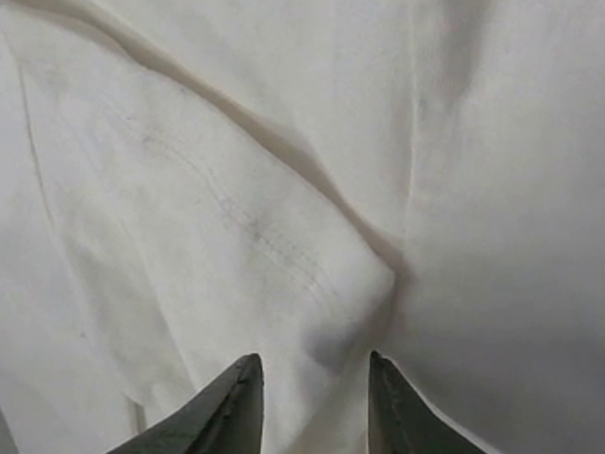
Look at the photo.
the surface at (x=285, y=280) → the surface at (x=195, y=75) length: 53 mm.
depth reading for the surface at (x=184, y=157): 171 mm.
the surface at (x=576, y=60) distance to camera: 111 mm.
camera range to the surface at (x=382, y=173): 141 mm.
depth at the surface at (x=285, y=280): 161 mm.
